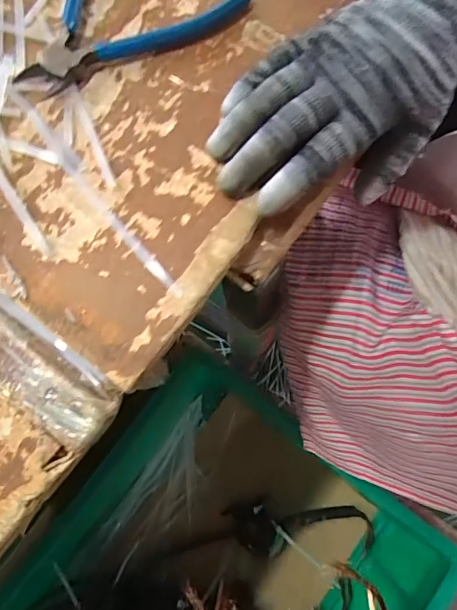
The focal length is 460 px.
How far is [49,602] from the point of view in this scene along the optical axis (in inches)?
25.99

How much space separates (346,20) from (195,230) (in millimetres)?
145

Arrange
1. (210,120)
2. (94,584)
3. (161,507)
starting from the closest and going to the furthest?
(210,120) → (94,584) → (161,507)

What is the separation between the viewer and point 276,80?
24.5cm

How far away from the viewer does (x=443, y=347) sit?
0.326 meters

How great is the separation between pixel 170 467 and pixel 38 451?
0.586m

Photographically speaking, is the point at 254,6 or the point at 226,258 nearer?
the point at 226,258

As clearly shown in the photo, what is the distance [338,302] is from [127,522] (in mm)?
557

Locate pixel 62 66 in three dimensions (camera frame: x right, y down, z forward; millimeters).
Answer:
(-99, -143, 274)

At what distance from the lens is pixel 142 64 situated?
0.934ft

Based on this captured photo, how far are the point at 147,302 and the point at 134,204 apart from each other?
2.33 inches

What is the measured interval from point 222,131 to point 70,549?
68.0 cm

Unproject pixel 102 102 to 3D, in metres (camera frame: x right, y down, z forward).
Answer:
(-0.077, -0.125, 0.281)

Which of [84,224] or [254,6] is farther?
[254,6]

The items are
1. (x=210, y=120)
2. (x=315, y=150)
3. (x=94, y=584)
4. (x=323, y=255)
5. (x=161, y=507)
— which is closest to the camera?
(x=315, y=150)

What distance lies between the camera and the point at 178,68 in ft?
0.930

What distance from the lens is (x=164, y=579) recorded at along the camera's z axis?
695mm

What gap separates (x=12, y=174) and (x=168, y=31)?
129mm

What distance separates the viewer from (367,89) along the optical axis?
237mm

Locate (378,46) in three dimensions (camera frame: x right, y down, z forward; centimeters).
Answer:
(8.1, -13.9, 23.7)

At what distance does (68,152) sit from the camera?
273 mm

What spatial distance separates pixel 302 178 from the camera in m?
0.245

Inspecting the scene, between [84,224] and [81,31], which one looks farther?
[81,31]
